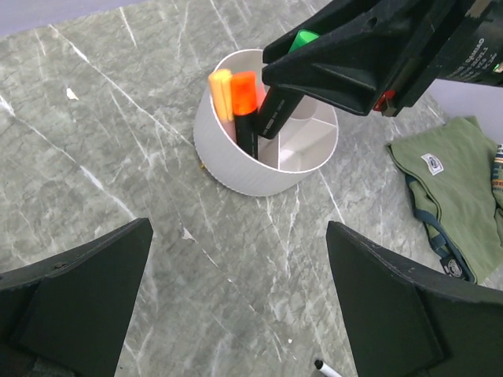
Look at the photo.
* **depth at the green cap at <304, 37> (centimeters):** 20
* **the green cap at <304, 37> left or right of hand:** right
